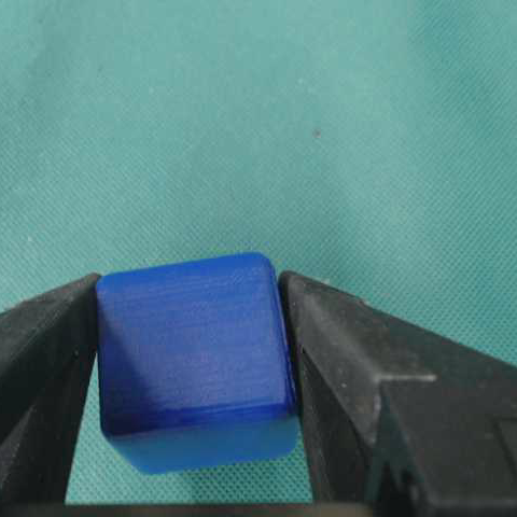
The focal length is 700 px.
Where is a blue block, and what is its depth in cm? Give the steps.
Pixel: (196, 382)
Opposite edges: (99, 377), (288, 351)
Size in the image = sqrt((288 - 99)^2 + (377 - 351)^2) = 191 px
Actual size: about 3.7 cm
Depth = focal length * actual size / size in the image = 700 * 3.7 / 191 = 13.6 cm
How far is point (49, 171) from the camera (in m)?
0.216
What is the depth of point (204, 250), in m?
0.215
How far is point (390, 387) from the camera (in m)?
0.090
